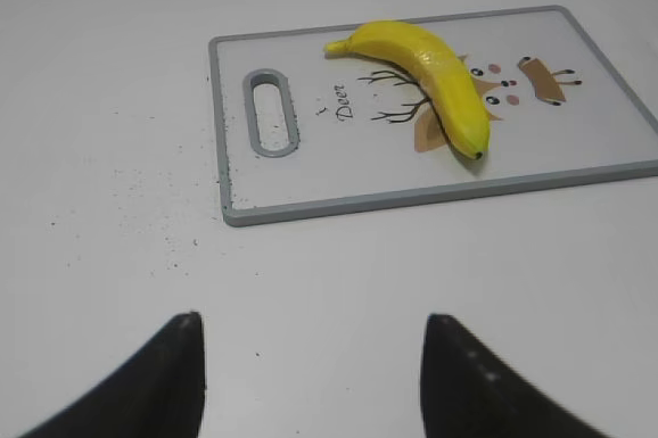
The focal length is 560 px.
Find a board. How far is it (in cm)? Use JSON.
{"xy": [414, 184], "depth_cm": 42.3}
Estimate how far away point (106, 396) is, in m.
0.084
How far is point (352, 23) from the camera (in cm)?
56.1
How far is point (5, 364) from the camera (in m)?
0.349
